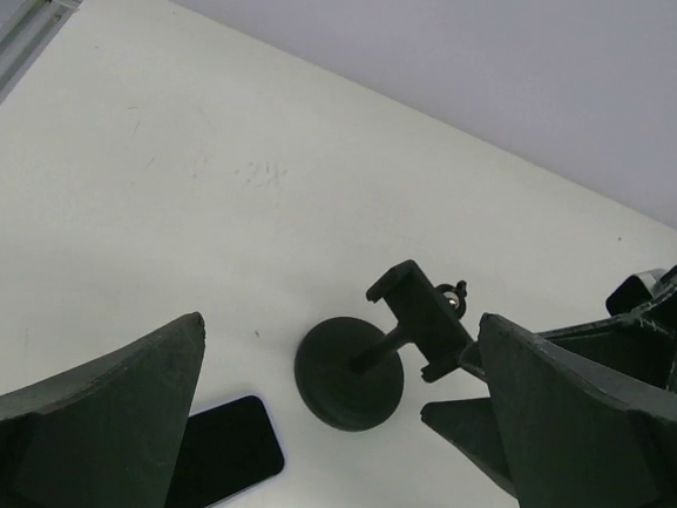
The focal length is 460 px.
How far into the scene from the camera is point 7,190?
1.346 ft

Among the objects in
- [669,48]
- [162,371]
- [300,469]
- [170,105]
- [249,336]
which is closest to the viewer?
[162,371]

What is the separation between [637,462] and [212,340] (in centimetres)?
38.2

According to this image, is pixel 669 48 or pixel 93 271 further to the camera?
pixel 669 48

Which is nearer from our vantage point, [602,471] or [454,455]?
[602,471]

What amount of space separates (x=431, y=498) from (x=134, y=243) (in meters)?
0.363

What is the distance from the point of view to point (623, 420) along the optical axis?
0.232 feet

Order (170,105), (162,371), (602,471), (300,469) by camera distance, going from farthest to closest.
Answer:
1. (170,105)
2. (300,469)
3. (162,371)
4. (602,471)

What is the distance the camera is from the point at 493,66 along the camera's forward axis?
0.638 metres

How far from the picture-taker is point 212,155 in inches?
20.34

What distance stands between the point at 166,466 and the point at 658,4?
2.301 ft

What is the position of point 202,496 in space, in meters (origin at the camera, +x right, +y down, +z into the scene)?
(-0.103, 0.184, 0.342)

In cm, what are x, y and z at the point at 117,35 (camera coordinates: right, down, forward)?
(-26.0, -25.7, 55.2)

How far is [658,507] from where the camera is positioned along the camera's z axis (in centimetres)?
6.3

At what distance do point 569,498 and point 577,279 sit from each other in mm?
643

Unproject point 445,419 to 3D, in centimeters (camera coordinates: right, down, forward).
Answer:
(6.6, 10.2, 27.7)

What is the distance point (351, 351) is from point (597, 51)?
514 mm

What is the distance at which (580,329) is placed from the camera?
8.12 inches

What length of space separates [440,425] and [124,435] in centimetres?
21.9

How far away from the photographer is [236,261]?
461mm

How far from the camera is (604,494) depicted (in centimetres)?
7.5

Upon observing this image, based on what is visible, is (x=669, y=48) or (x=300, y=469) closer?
(x=300, y=469)

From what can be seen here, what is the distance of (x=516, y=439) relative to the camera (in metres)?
0.115
